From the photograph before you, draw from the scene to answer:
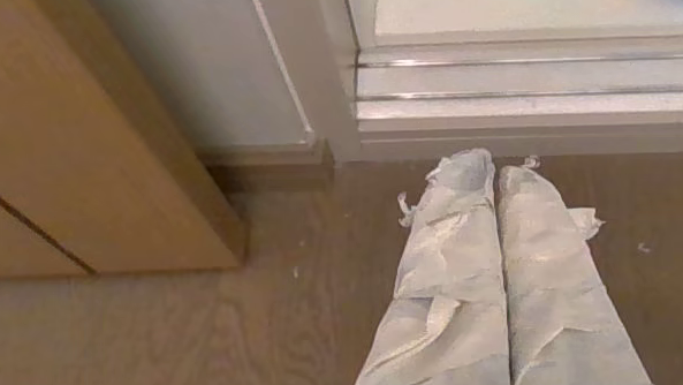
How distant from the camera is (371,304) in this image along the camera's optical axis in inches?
30.43

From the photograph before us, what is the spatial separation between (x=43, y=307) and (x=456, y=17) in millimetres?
552

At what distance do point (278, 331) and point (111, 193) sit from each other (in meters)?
0.235

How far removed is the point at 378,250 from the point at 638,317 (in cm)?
27.8

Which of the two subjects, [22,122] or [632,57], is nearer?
[22,122]

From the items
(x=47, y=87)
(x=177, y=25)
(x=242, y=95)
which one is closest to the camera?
(x=47, y=87)

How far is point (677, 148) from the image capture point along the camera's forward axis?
792 millimetres

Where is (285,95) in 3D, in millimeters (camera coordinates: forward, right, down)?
(726, -52, -93)

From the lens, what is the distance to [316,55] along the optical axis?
2.250 feet

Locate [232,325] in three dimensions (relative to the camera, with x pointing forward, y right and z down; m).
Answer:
(0.794, -0.113, 0.140)

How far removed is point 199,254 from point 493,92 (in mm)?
347

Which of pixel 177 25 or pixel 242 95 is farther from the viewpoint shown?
pixel 242 95

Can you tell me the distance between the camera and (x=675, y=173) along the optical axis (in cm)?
78.5

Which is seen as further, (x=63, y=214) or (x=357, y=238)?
(x=357, y=238)

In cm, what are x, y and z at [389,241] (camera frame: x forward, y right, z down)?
(80.4, 5.3, 5.3)

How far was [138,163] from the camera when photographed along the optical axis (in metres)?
0.598

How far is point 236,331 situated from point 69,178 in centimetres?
25.1

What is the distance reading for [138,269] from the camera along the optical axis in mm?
806

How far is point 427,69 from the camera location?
0.812 metres

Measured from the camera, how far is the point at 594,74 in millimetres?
774

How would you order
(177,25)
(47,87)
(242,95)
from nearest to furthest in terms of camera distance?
(47,87)
(177,25)
(242,95)

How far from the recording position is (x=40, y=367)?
0.810 m

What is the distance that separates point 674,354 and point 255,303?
43.0 centimetres
